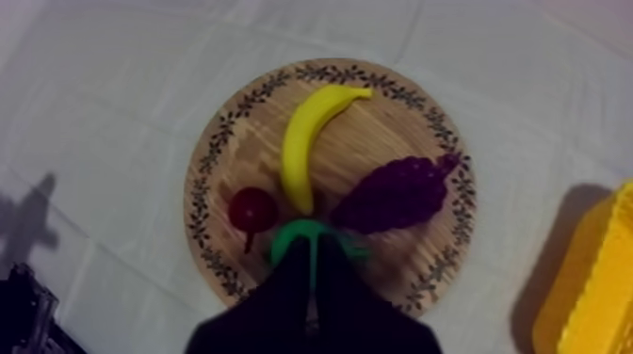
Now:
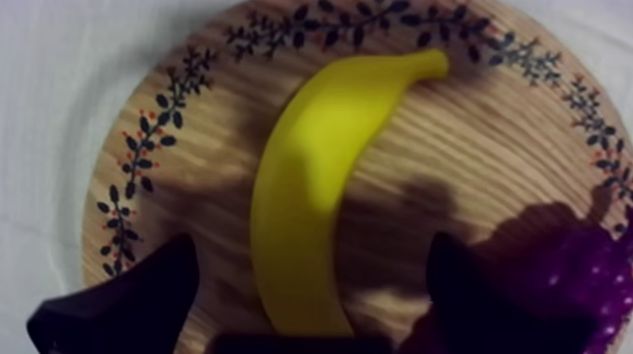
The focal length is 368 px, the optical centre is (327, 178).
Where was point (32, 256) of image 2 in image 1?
[160, 140]
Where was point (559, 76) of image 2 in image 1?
[423, 106]
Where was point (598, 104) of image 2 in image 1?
[443, 120]
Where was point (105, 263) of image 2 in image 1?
[211, 141]
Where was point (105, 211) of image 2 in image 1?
[223, 120]
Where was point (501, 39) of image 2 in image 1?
[398, 89]
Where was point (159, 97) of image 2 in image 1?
[264, 84]
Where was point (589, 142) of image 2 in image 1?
[436, 136]
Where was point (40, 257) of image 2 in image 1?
[166, 141]
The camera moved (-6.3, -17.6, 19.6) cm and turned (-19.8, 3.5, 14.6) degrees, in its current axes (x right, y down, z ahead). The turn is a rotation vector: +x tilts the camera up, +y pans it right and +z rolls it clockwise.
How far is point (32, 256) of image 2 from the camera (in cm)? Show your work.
Same point in image 1: (160, 140)
Lens distortion: too large to triangulate
Estimated depth ≈ 17.4 cm
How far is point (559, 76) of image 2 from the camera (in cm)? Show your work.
Same point in image 1: (423, 106)
Lens distortion: too large to triangulate
Estimated depth ≈ 13.7 cm
